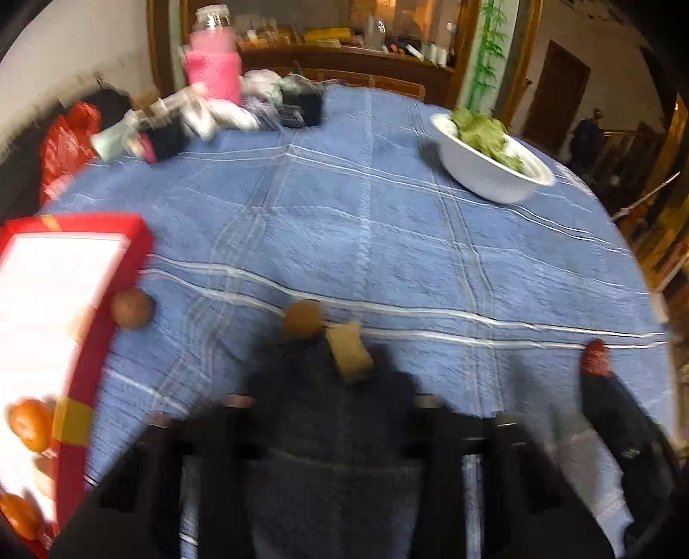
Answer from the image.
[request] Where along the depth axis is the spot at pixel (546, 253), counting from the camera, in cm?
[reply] 19.4
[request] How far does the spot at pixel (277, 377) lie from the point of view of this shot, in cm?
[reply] 11.5
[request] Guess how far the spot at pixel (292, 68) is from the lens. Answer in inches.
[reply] 30.8
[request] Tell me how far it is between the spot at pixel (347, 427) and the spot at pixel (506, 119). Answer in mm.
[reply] 1240
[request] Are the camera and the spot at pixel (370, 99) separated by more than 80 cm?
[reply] nope
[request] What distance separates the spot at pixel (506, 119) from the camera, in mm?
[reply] 778
